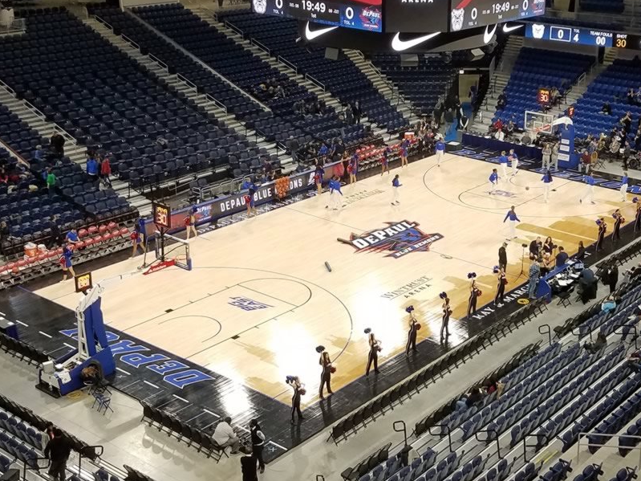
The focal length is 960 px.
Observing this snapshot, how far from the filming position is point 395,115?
36.9 metres

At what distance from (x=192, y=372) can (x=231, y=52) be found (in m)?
20.5

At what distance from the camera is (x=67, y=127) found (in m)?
30.3

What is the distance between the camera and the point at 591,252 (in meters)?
25.3

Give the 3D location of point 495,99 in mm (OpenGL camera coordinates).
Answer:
(7171, 5787, -38550)

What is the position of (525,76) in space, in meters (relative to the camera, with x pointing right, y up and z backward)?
(8.54, 6.80, -38.95)

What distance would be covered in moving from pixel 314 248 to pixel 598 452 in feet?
42.4

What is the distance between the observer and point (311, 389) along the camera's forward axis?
18.9 meters

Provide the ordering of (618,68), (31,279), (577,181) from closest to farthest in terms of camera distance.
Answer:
(31,279), (577,181), (618,68)

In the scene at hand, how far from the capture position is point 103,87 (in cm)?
3256

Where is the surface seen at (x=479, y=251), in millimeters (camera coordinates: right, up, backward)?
(4295, -304, -25552)

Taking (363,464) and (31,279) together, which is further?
(31,279)

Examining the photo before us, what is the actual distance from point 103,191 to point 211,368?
32.2 feet

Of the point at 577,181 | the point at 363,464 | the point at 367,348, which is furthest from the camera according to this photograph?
the point at 577,181

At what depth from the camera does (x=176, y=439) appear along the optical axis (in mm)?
17227

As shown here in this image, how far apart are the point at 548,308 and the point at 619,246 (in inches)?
180

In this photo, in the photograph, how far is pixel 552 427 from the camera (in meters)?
14.7

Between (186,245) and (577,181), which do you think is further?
(577,181)

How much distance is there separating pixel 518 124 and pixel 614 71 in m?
4.90

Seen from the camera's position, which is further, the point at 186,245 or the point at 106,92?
the point at 106,92

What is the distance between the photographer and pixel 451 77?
39.8 metres

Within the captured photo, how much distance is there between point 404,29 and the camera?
18.2 metres

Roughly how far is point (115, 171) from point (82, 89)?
4640mm
